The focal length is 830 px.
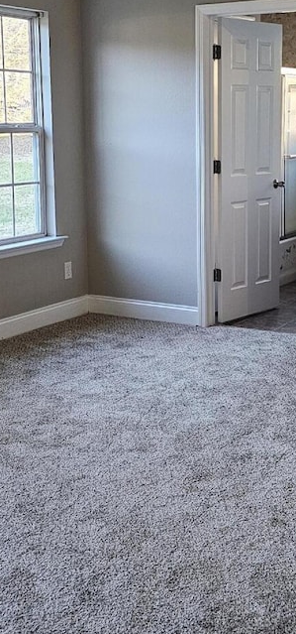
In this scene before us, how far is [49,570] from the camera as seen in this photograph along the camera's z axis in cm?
267

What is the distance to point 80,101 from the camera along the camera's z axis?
5.72m

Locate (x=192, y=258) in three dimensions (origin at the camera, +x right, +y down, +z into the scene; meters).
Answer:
(0.30, -0.39, 5.51)

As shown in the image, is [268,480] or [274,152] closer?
[268,480]

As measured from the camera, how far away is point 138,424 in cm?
386

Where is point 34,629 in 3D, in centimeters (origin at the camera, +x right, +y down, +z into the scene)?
(-31, 84, 239)

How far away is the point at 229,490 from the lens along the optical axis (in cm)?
316

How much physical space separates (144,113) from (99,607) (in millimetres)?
3724

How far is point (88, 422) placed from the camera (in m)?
3.90

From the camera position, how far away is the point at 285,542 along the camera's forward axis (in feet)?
9.11

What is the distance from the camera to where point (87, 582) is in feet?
8.50

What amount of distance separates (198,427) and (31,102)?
2.69m

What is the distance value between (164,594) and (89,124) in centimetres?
391

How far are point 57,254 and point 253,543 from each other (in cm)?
332

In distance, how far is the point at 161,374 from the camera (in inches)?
180

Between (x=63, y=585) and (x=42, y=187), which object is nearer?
(x=63, y=585)

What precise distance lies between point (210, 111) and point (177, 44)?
49 cm

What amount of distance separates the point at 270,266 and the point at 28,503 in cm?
330

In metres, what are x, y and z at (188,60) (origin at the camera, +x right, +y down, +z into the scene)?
(0.26, -1.64, 5.21)

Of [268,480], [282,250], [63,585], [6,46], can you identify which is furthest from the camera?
[282,250]

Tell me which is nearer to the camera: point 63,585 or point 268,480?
point 63,585

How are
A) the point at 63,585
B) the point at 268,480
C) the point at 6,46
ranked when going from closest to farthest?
the point at 63,585, the point at 268,480, the point at 6,46

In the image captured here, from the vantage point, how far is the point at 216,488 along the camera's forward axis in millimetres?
3182
